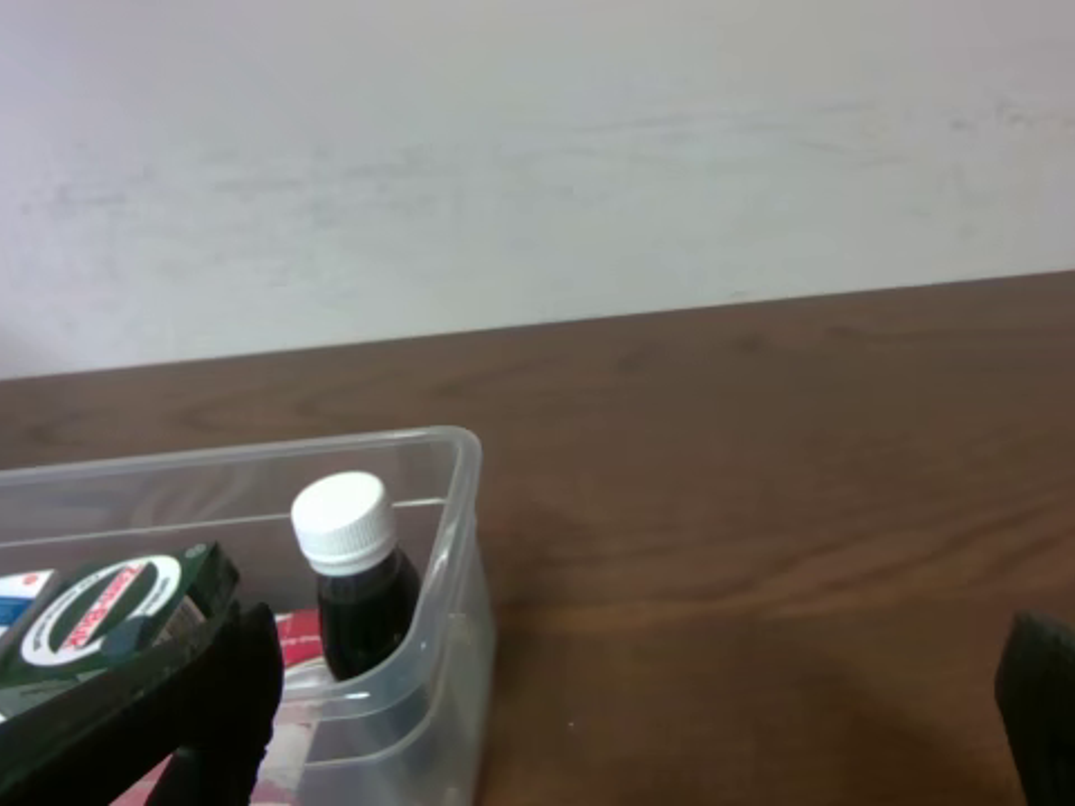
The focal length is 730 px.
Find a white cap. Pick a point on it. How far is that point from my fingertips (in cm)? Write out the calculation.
Where the fingertips would meet: at (636, 667), depth ≈ 9.5 cm
White cap: at (343, 525), depth ≈ 21.9 cm
Forward = object depth - fingertip depth = 21.9 - 9.5 = 12.4 cm
Right of the fingertips ≈ -8.9 cm
Down from the fingertips ≈ 0.3 cm
Straight-line distance = √(forward² + right² + down²) = √(12.4² + (-8.9)² + 0.3²) = 15.3 cm
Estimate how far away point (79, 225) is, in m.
0.56
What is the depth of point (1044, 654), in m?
0.09
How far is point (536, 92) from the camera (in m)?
0.53
